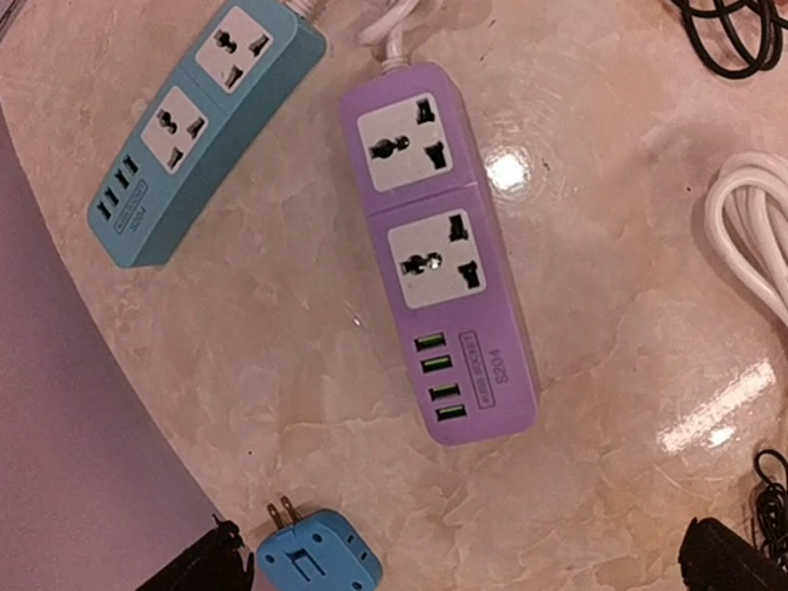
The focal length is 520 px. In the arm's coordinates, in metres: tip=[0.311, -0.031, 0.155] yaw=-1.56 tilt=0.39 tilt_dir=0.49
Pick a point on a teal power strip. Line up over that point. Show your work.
Teal power strip: at (255, 52)
Spot straight below the gripper: (512, 392)
Offset right in the picture ≈ -0.113 m
Offset up in the picture ≈ 0.153 m
Picture right, in the arm's axes = (cos(yaw), sin(yaw)) = (cos(-1.56), sin(-1.56)) = (0.011, -1.000)
Picture up, in the arm's axes = (-sin(yaw), cos(yaw)) = (1.000, 0.011)
Move = offset right × picture right + offset up × picture up = -0.113 × (0.011, -1.000) + 0.153 × (1.000, 0.011) = (0.152, 0.115) m
Target = tip + move = (0.311, -0.031) + (0.152, 0.115) = (0.463, 0.084) m
Length of the move = √(0.152² + 0.115²) = 0.191 m
Already lined up (within 0.02 m)? 0.191 ≥ 0.02, so no
